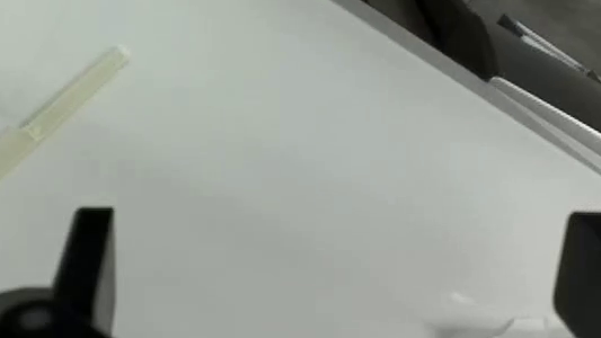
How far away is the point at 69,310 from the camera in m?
0.115

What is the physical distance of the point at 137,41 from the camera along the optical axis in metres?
0.464

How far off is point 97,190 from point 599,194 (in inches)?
12.24

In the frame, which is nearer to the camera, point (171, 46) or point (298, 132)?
point (171, 46)

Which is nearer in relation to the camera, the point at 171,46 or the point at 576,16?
the point at 171,46

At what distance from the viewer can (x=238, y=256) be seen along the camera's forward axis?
0.548 m

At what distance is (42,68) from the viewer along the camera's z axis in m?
0.467

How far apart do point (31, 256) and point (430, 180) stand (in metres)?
0.264

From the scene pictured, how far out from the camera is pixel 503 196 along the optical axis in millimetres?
537

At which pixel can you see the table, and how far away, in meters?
(239, 151), 0.506 meters

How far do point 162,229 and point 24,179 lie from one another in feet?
0.311

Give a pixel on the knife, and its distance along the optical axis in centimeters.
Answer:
(65,105), 48.1 centimeters

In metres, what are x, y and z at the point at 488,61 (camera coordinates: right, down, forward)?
(0.117, -0.069, 0.550)

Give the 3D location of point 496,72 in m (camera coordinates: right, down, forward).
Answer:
(0.119, -0.060, 0.536)

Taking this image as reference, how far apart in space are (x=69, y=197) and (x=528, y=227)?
29.1 centimetres

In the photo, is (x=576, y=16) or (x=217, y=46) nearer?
(x=217, y=46)

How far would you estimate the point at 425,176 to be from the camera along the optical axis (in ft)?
1.724

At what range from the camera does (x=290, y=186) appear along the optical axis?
52.3 centimetres

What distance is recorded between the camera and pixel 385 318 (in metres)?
0.582
